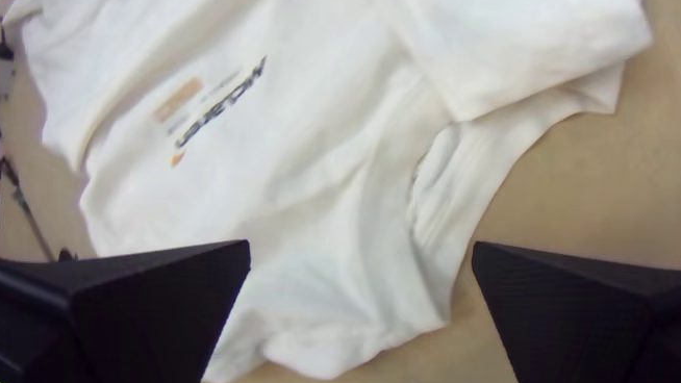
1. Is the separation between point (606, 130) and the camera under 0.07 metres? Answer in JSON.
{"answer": false}
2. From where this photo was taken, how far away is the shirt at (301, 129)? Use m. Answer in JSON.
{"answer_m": 0.189}
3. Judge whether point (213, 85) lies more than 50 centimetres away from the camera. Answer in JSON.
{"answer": false}
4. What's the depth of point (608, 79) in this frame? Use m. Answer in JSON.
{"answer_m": 0.154}
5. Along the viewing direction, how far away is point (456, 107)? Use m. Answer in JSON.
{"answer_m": 0.162}
